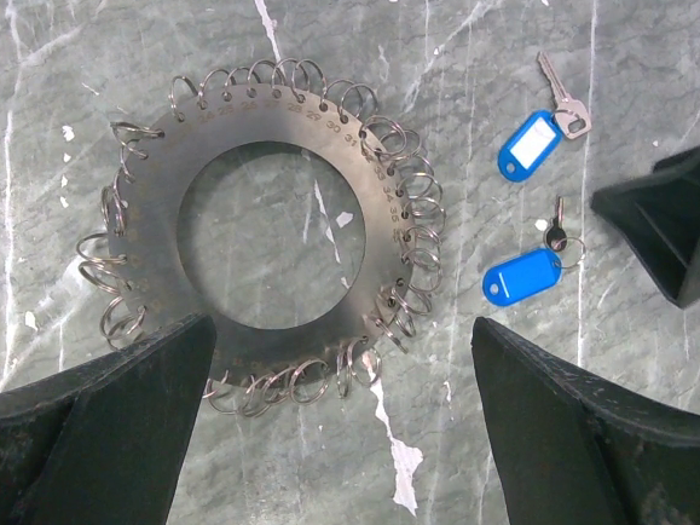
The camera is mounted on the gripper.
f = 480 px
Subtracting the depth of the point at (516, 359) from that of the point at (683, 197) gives 10.0 cm.
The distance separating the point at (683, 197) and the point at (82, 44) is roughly 27.7 cm.
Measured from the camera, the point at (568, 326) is 26.1 cm away.
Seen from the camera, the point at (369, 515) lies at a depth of 22.9 cm.
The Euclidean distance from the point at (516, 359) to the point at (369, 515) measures 16.3 cm.
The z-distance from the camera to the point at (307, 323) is 22.3 cm.
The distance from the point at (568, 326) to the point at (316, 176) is 16.2 cm.
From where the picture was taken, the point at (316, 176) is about 23.5 cm away.
